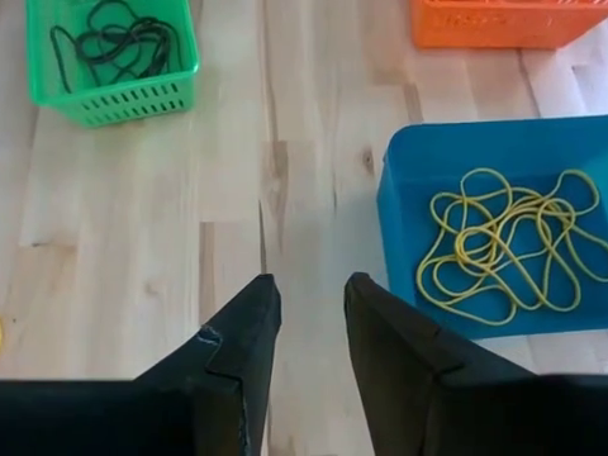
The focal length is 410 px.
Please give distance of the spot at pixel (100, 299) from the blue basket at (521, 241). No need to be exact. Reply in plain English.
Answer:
30 centimeters or so.
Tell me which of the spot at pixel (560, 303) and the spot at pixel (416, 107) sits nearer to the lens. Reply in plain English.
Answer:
The spot at pixel (560, 303) is in front.
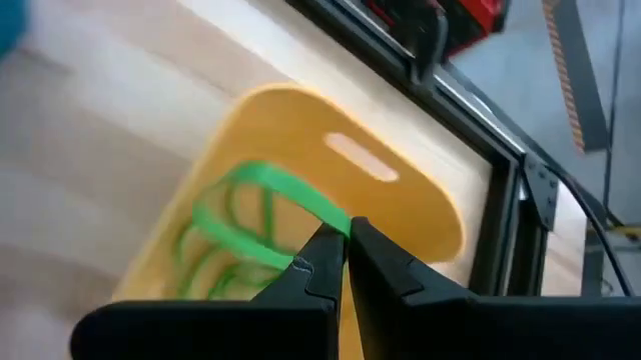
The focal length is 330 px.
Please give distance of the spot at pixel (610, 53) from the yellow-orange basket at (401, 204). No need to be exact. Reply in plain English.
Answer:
348 centimeters or so.
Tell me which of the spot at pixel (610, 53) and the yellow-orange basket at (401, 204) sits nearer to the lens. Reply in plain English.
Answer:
The yellow-orange basket at (401, 204) is in front.
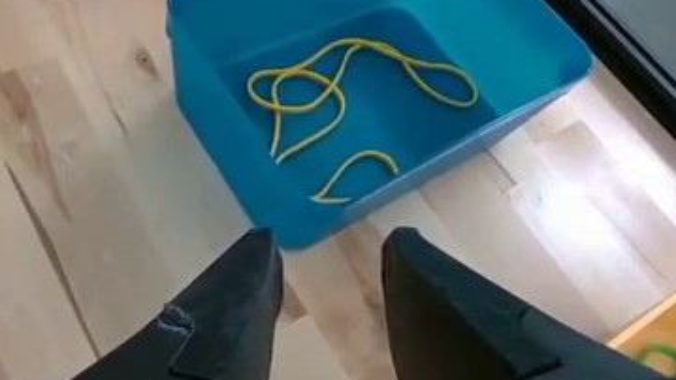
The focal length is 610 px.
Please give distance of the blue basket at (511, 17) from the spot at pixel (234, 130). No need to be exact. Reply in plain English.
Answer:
18 centimeters or so.
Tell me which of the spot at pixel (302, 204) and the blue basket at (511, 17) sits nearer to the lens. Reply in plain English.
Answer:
The spot at pixel (302, 204) is in front.
